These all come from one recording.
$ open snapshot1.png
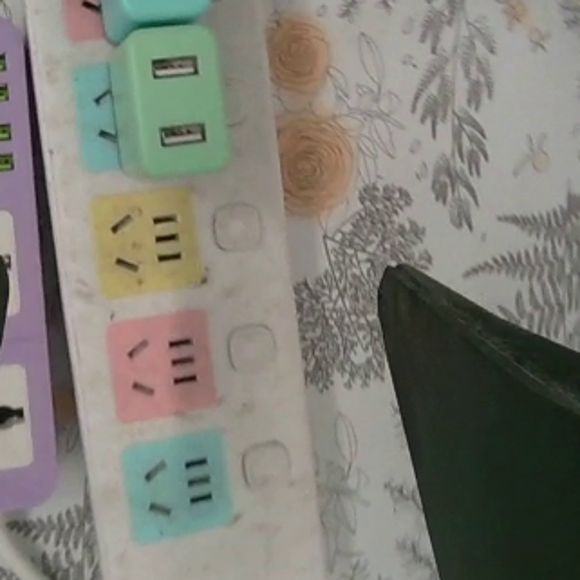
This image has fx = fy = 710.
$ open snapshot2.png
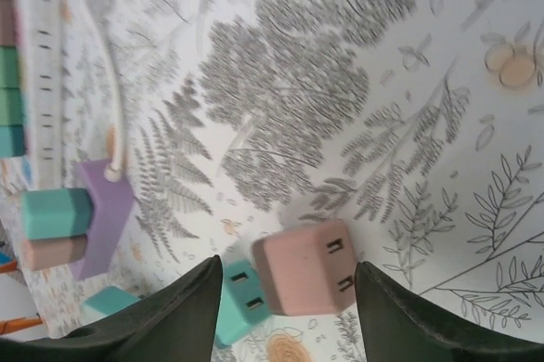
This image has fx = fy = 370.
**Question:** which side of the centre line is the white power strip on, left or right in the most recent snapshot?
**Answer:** left

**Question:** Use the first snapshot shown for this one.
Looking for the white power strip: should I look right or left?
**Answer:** left

